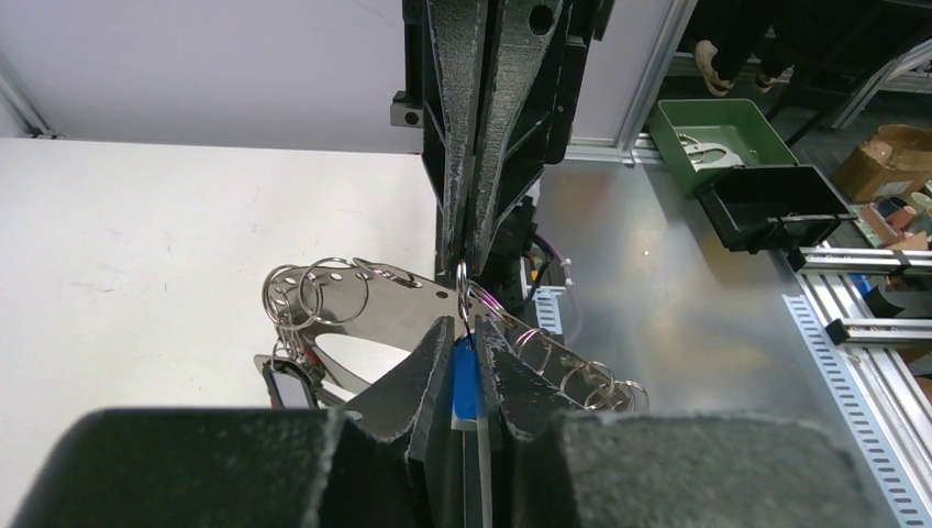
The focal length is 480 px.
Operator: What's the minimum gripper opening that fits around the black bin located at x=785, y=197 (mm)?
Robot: Approximately 130 millimetres
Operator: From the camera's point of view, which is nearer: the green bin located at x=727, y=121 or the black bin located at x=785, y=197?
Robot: The black bin
